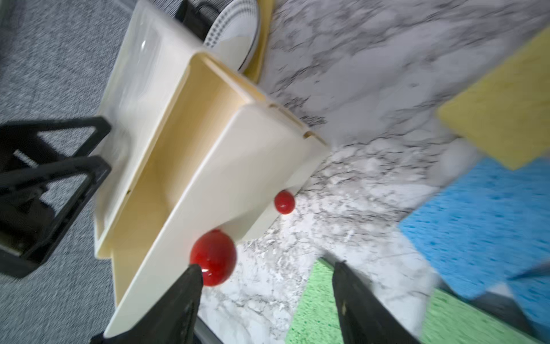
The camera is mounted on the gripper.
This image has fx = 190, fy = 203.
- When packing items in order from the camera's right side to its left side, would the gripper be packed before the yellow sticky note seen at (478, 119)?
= no
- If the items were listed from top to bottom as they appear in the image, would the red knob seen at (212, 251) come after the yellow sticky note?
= yes
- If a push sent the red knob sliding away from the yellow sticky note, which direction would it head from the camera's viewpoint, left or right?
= left
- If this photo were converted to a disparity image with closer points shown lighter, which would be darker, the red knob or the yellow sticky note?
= the yellow sticky note
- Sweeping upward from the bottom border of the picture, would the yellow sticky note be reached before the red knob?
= no
